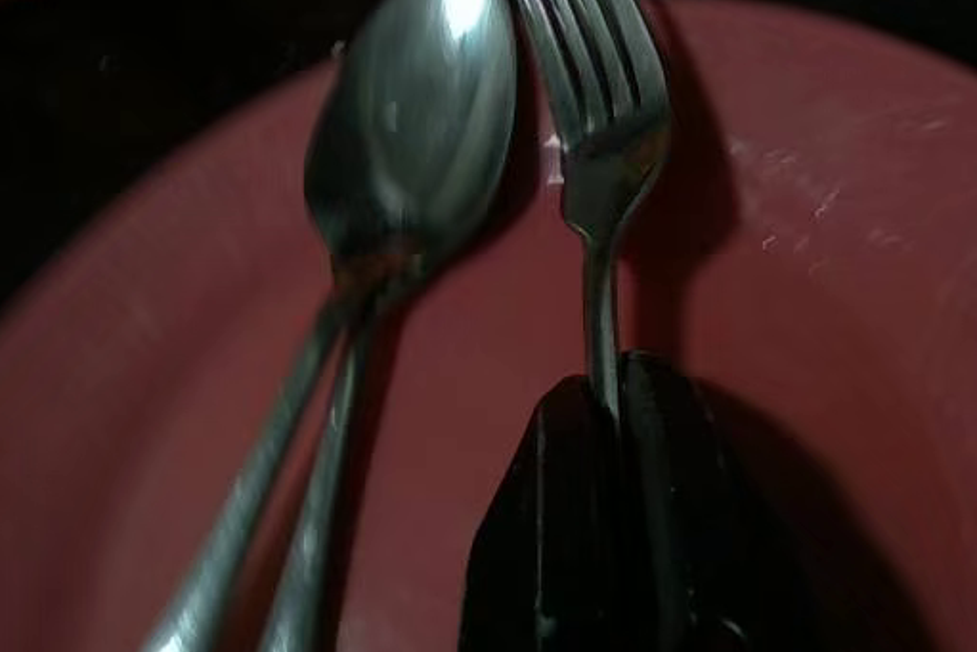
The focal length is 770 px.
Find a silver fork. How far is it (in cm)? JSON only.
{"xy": [601, 69], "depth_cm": 13.1}
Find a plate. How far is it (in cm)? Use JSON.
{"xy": [890, 264], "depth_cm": 12.0}
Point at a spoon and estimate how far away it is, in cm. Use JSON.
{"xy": [406, 155], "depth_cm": 14.0}
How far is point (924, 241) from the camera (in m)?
0.118
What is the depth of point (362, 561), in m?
0.113
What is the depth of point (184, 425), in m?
0.137
